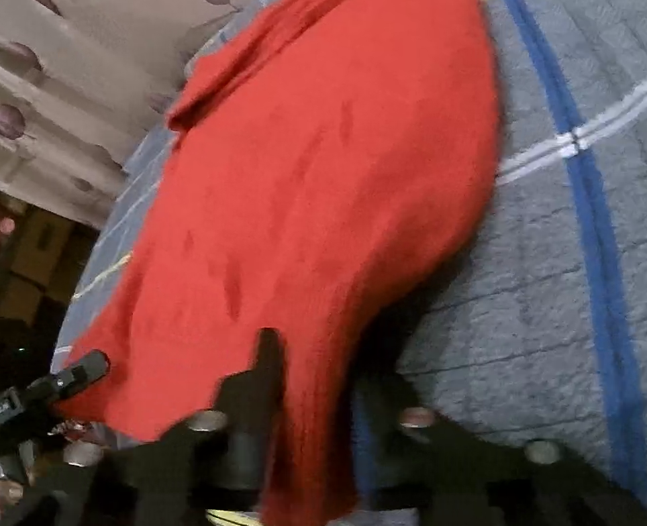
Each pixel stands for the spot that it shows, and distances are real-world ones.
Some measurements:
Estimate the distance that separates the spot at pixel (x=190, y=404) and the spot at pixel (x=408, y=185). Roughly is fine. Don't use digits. One hundred thirty-one millimetres.
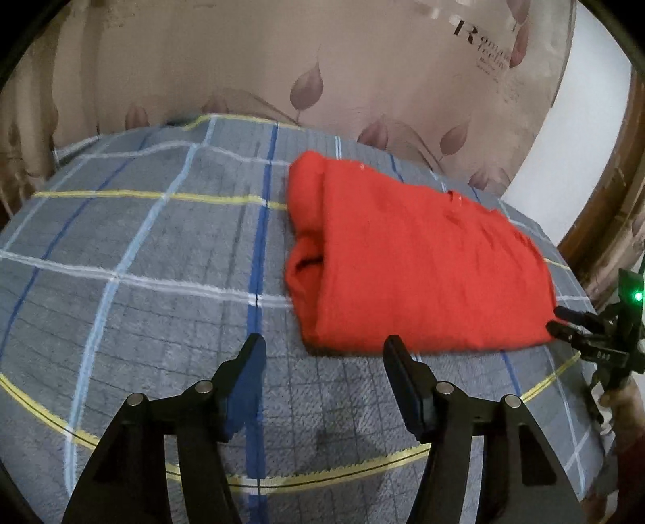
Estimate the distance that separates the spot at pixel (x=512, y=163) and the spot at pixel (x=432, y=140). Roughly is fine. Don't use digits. Two hundred fifty millimetres.
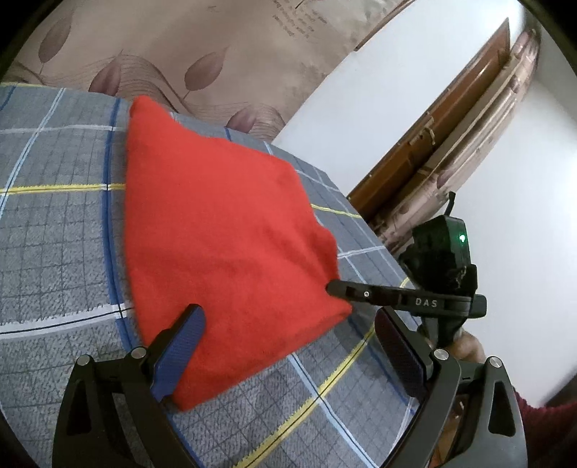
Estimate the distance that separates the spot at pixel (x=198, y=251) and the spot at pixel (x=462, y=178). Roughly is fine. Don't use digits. One thousand six hundred thirty-four millimetres.
